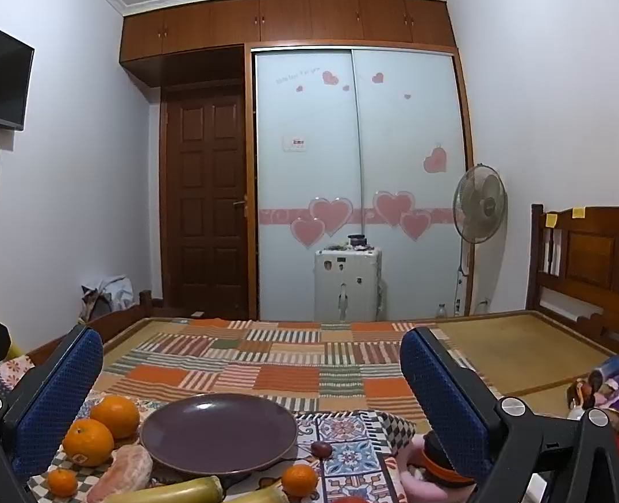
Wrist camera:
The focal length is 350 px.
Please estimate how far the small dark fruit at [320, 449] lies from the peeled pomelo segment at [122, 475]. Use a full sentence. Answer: The distance separating the small dark fruit at [320, 449] and the peeled pomelo segment at [122, 475] is roughly 0.23 metres.
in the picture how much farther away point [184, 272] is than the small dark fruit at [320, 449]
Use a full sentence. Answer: Relative to the small dark fruit at [320, 449], point [184, 272] is further back by 2.59 metres.
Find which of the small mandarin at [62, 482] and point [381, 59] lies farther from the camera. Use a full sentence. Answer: When the small mandarin at [62, 482] and point [381, 59] are compared by camera distance, the farther is point [381, 59].
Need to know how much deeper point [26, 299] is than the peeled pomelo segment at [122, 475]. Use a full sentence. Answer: Along the optical axis, point [26, 299] is offset behind the peeled pomelo segment at [122, 475] by 1.06 metres.
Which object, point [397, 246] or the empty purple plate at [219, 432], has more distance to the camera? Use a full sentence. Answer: Of the two, point [397, 246] and the empty purple plate at [219, 432], the farther is point [397, 246].
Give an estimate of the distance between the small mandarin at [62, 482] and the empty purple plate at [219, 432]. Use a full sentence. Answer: The distance separating the small mandarin at [62, 482] and the empty purple plate at [219, 432] is roughly 0.21 metres.
